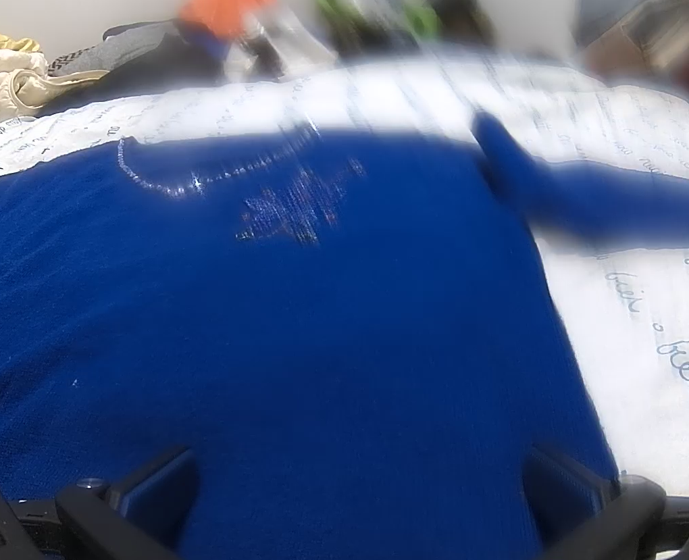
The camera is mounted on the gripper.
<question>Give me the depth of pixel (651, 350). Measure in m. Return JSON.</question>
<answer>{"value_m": 0.192}</answer>
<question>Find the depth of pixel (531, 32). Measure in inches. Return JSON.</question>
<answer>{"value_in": 88.2}</answer>
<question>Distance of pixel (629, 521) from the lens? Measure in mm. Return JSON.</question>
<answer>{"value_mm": 66}</answer>
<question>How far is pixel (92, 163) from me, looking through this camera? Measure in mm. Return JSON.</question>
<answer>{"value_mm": 405}</answer>
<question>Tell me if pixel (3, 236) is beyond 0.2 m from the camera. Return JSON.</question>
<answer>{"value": true}</answer>
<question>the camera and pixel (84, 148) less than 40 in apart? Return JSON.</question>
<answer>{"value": true}</answer>
